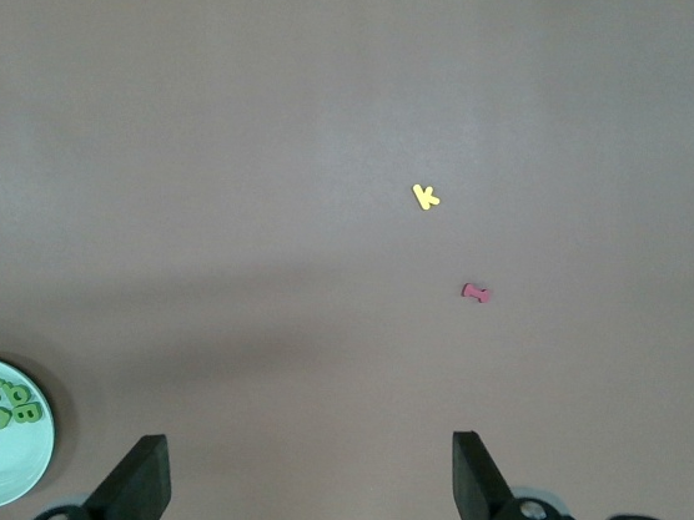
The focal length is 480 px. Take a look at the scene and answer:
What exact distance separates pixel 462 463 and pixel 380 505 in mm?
571

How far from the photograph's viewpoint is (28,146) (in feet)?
1.884

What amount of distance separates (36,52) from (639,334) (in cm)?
82.5

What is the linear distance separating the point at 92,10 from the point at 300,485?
640mm

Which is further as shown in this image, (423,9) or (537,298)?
(537,298)

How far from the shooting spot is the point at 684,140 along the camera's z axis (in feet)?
1.977

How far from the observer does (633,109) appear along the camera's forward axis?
0.596 meters

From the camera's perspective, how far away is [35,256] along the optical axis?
23.12 inches

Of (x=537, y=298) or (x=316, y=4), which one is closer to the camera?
(x=316, y=4)

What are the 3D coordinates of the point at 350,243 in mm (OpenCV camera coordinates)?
(4, -20, 601)

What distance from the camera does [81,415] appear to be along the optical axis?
61.0 cm

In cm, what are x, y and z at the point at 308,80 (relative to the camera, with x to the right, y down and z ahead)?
(-4.6, -21.5, 57.9)

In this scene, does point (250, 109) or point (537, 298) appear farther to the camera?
point (537, 298)

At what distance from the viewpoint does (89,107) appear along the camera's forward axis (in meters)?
0.572

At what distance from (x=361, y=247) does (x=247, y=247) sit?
14.0 centimetres

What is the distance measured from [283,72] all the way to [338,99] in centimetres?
7.2

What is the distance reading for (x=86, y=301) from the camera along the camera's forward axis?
0.595 metres

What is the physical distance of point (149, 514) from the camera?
13.2 centimetres

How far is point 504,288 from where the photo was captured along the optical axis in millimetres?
614

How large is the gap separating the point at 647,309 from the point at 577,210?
16.3 cm

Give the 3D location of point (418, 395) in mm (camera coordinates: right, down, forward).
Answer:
(93, 177, 624)
